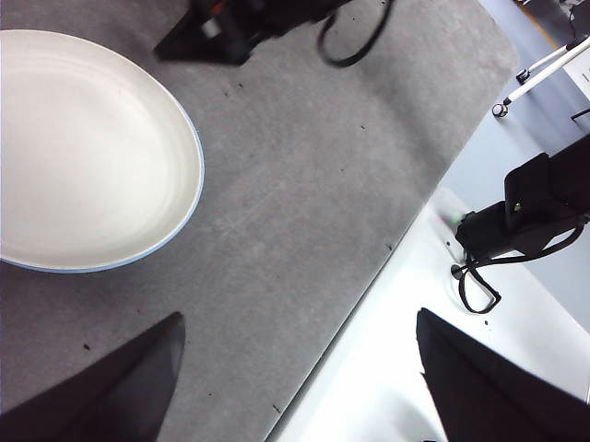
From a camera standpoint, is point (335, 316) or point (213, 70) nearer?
point (335, 316)

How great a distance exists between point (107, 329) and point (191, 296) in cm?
6.7

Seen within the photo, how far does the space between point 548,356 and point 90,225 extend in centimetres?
55.7

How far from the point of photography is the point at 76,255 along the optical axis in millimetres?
280

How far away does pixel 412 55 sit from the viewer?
64.7 centimetres

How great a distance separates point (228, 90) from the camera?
1.467 feet

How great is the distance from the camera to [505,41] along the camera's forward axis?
0.824m

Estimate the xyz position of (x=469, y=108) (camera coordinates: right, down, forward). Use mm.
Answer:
(269, -182, 675)

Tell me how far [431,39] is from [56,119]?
0.591 metres

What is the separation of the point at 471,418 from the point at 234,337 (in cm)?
29.0

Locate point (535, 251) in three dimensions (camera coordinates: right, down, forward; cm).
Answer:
(26.9, 3.5, 48.6)

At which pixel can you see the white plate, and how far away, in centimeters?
(84,157), 32.2 centimeters

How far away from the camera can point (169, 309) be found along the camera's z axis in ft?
1.115

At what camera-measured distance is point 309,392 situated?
0.372 meters

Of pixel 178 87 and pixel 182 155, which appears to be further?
pixel 178 87

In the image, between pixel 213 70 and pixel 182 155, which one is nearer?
pixel 182 155

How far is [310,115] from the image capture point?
0.496 meters

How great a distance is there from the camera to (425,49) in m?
0.672
